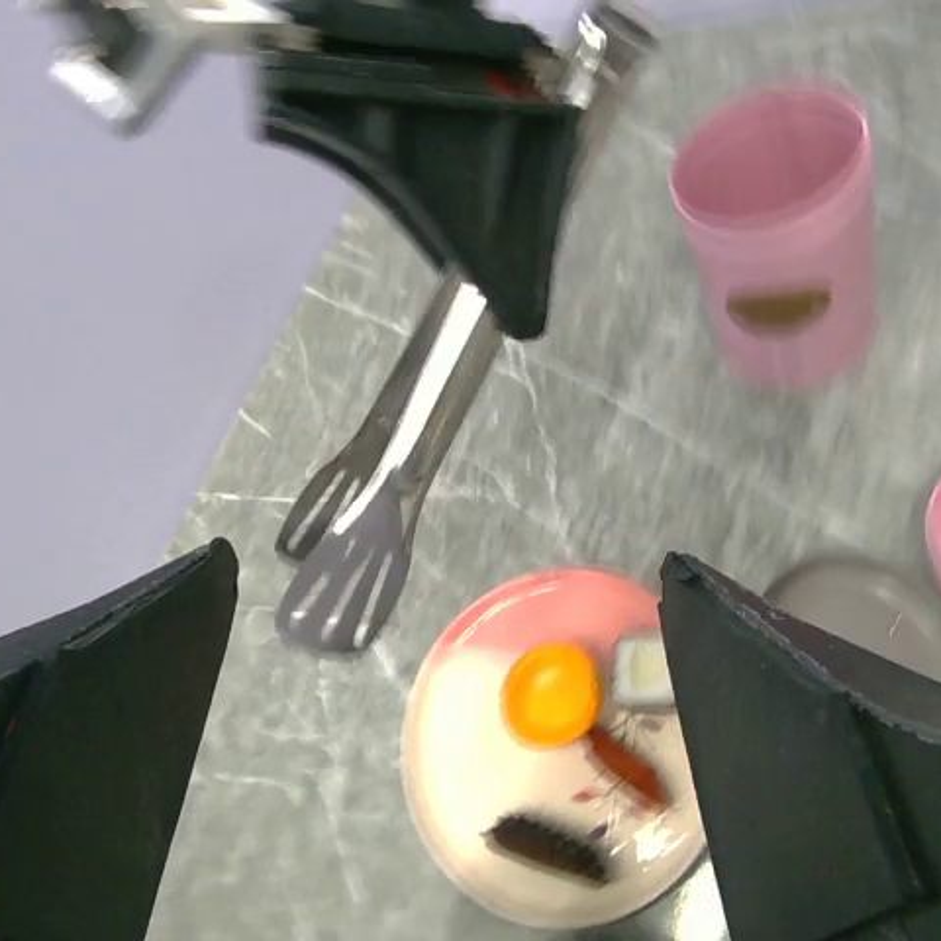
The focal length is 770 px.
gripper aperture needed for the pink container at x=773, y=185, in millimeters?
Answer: The pink container at x=773, y=185: about 102 mm.
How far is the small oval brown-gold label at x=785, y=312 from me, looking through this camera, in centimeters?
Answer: I'd estimate 44.3 cm.
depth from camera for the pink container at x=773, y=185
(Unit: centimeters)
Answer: I'd say 47.0 cm.
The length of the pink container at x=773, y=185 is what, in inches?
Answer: 7.1 in or so.
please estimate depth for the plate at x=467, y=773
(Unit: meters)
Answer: Somewhere near 0.484 m.
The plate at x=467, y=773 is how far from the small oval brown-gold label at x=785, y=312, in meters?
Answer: About 0.340 m apart.
